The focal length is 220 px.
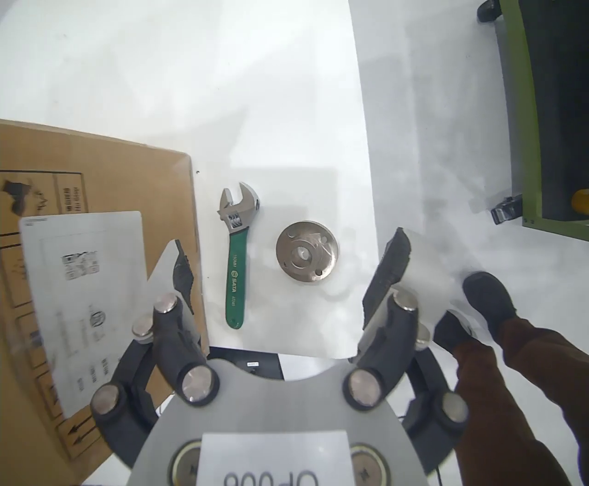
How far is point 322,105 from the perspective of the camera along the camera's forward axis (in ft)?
0.578

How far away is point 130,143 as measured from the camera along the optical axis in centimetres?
17.3

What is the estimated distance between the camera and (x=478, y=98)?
58.8 centimetres

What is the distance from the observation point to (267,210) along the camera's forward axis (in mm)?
210

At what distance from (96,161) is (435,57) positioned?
0.889 m

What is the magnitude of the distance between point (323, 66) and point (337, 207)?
11.4 cm

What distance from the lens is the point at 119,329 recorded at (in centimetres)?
16.6

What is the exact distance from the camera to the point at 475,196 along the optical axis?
2.084 ft

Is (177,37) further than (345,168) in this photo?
Yes

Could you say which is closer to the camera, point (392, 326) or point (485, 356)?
point (392, 326)

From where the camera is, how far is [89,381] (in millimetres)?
145

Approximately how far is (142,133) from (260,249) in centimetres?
19.0

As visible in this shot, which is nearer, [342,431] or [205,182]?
[342,431]

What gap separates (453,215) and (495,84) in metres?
0.398

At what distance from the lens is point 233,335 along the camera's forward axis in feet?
0.836

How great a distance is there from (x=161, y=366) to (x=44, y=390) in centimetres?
12.9

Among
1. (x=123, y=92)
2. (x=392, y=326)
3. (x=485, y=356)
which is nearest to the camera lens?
(x=392, y=326)

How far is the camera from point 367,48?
2.147 feet

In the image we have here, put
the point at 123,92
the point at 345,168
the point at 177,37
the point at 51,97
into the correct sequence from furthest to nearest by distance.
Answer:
the point at 51,97, the point at 123,92, the point at 177,37, the point at 345,168

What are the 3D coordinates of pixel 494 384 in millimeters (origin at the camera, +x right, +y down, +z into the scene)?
(537, 369, 494)

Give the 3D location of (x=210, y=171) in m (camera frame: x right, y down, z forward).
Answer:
(-0.074, -0.066, 0.225)

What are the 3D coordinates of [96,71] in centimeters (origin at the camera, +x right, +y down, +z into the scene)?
(-22.7, -20.5, 25.5)
